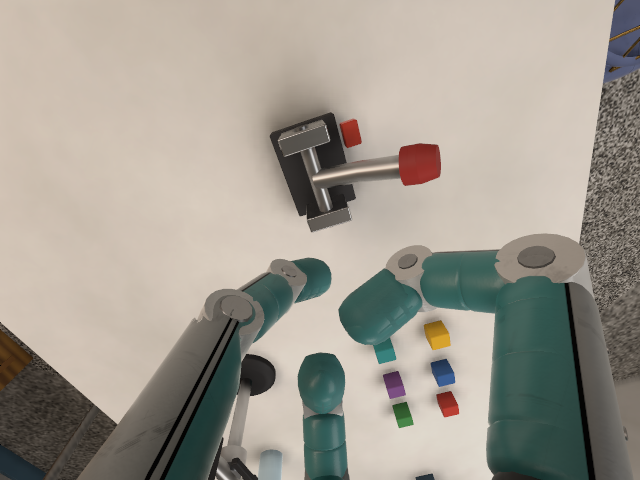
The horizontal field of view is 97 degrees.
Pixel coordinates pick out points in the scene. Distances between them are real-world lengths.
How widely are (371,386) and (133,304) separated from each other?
0.484 metres

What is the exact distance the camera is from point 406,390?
24.20 inches

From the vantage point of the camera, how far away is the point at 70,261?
1.391ft

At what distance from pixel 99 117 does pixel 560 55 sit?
0.555 m

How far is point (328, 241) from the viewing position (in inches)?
17.09

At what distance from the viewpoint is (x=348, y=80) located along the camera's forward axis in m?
0.336

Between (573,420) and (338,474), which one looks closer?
(573,420)

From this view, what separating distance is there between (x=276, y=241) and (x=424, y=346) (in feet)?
1.191

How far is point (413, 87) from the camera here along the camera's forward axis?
13.51 inches

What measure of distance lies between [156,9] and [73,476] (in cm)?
318.0

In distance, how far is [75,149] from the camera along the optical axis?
353mm

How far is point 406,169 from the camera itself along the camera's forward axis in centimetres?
24.6

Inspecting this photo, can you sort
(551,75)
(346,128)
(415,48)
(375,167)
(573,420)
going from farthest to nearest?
1. (551,75)
2. (415,48)
3. (346,128)
4. (375,167)
5. (573,420)

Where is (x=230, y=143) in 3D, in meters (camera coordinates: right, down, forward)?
(-0.114, -0.123, 0.360)

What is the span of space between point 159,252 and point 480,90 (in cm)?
49.1

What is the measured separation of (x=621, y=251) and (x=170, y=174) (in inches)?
80.63

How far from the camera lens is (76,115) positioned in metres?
0.336

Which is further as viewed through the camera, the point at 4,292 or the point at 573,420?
the point at 4,292

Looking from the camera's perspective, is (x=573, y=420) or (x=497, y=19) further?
(x=497, y=19)

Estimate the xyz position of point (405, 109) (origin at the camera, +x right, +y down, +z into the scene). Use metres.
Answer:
(0.107, -0.163, 0.354)

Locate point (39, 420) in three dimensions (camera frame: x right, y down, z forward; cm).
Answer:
(-177.7, 114.4, 179.1)

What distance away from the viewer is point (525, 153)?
15.30 inches

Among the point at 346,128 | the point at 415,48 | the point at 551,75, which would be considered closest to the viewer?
the point at 346,128
